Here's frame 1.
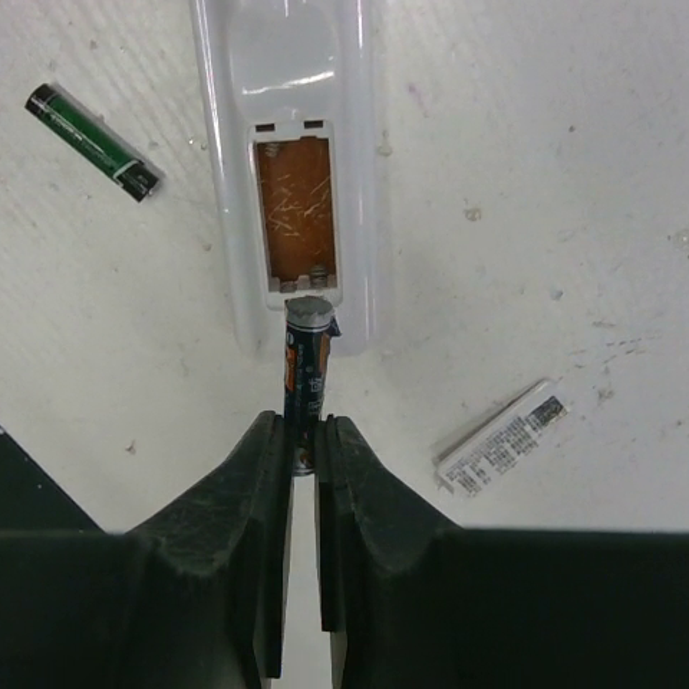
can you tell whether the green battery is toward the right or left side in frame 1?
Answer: left
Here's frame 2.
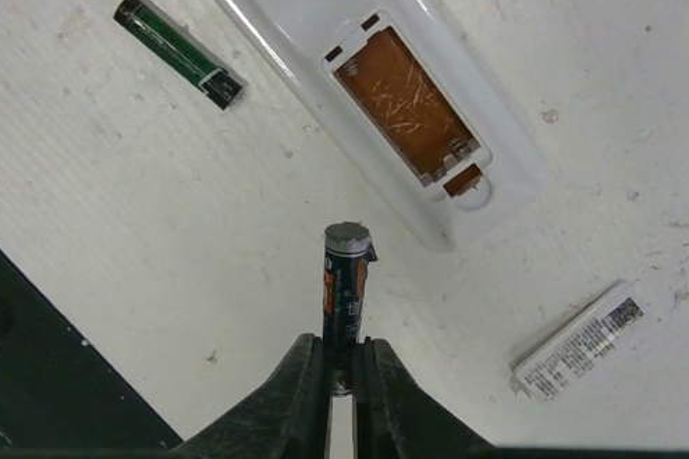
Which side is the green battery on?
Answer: left
